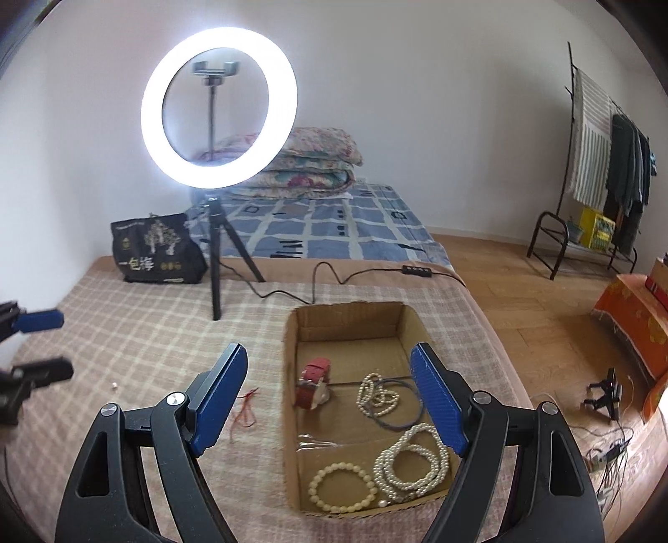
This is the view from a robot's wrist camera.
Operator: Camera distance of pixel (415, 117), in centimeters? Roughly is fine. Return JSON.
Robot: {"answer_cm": 125}
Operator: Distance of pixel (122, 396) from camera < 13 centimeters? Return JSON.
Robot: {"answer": false}
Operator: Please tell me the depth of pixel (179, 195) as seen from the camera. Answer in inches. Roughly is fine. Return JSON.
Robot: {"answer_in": 37}
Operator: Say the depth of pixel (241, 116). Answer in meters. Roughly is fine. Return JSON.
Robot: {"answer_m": 1.26}
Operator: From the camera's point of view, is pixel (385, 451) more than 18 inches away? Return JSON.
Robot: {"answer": false}
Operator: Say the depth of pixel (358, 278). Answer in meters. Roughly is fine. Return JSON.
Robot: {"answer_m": 0.52}
